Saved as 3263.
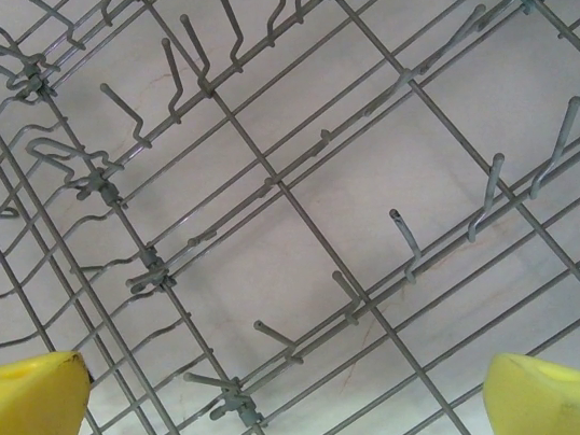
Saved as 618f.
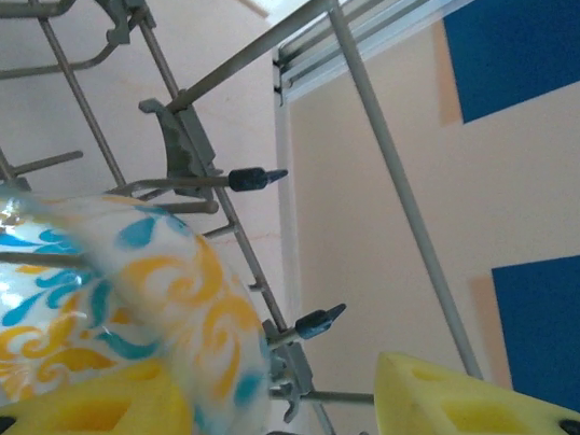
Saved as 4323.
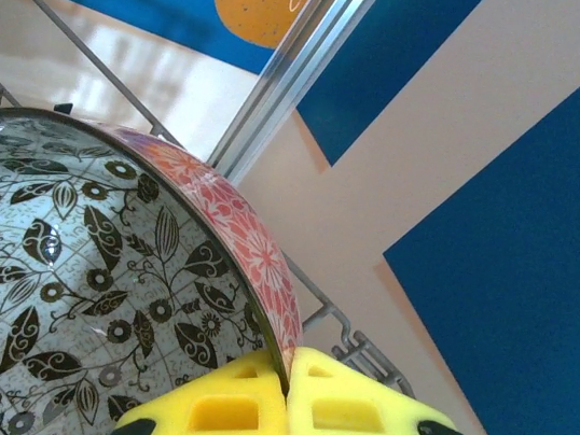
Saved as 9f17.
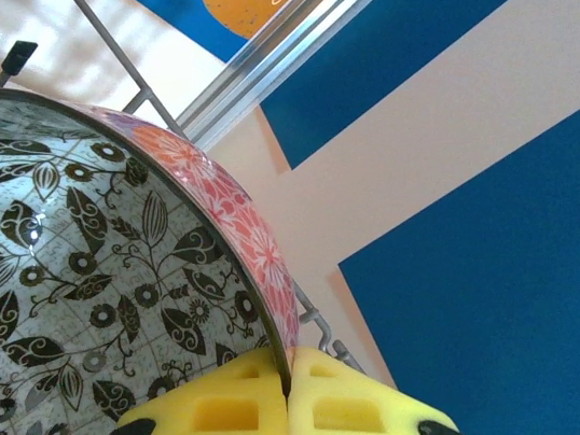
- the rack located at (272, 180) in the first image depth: 29.1 cm
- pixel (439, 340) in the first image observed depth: 28.8 cm
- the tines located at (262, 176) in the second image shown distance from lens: 15.7 cm
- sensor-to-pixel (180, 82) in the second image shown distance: 28.9 cm
